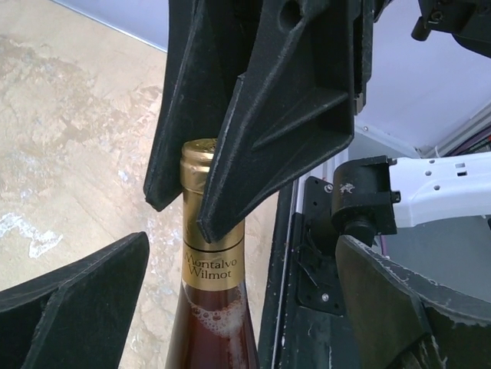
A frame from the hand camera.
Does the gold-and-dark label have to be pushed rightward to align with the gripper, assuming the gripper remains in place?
Yes.
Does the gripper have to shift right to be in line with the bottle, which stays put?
No.
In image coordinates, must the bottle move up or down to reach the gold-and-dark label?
Up.
